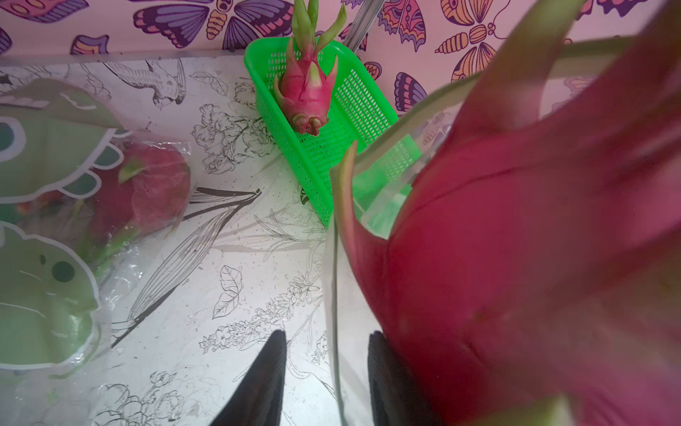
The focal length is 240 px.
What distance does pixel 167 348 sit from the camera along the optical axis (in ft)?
0.93

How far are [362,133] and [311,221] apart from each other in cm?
24.9

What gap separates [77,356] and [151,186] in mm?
154

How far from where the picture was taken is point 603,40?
0.246 feet

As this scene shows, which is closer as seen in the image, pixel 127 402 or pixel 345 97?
pixel 127 402

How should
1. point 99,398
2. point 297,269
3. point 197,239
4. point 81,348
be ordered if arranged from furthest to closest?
point 297,269 > point 197,239 > point 99,398 > point 81,348

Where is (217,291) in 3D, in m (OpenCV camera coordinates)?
(-0.154, 0.107, 0.327)

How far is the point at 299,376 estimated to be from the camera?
13.15 inches

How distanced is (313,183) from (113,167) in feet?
0.74

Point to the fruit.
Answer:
(515,258)

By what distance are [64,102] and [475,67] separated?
0.69 metres

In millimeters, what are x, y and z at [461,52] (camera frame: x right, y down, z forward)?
(302, -333, 542)

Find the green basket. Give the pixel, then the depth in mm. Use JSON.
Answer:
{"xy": [354, 110], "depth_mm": 554}

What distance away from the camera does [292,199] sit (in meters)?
0.43

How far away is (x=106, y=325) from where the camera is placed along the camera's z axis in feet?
0.88

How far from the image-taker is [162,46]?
0.44 metres

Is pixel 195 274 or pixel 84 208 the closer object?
pixel 84 208

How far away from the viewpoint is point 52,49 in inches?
13.88

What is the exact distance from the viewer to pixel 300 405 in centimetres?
32.2
